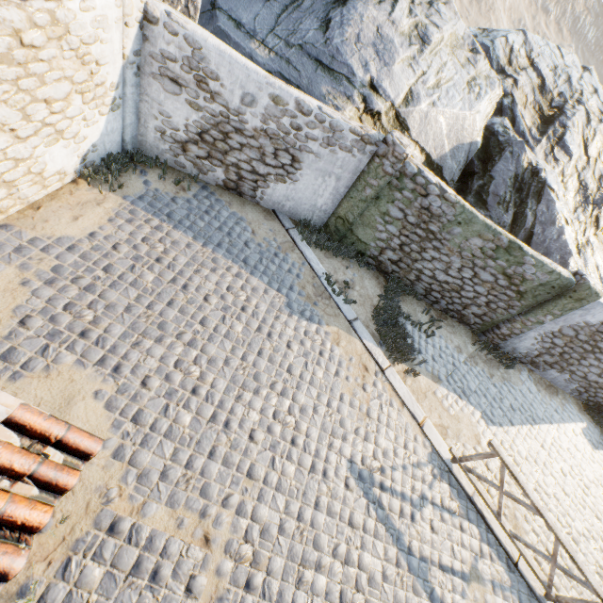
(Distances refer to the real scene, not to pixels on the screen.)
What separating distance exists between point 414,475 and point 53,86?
9.59 metres

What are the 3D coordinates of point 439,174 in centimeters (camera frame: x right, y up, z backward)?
(451, 414, -985)

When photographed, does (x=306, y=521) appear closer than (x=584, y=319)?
Yes

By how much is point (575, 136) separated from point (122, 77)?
16.6m

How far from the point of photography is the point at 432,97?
816cm

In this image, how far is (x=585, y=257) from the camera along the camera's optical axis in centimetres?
1232

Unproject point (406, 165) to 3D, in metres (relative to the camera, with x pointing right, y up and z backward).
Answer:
(2.48, 3.21, -7.12)

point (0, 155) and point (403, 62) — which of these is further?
point (403, 62)

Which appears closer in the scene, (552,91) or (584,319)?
(584,319)

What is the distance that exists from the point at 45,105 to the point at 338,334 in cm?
690

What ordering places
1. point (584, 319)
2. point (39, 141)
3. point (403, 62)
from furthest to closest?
point (584, 319) > point (403, 62) > point (39, 141)

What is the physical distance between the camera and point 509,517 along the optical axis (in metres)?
6.77

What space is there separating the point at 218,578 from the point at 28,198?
7017 millimetres

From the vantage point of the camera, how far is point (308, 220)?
352 inches

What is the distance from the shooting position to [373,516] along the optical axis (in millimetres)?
5453

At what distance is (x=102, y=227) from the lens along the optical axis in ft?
19.8

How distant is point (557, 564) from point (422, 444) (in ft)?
9.79

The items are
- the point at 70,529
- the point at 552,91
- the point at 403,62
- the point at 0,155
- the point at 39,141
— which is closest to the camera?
the point at 70,529

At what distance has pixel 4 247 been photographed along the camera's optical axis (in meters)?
5.05

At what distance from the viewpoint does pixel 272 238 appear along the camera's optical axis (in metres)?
8.11

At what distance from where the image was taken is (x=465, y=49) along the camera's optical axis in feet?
31.3

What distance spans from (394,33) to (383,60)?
0.99 m

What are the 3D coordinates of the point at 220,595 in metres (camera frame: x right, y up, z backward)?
(-1.07, -3.92, -4.01)
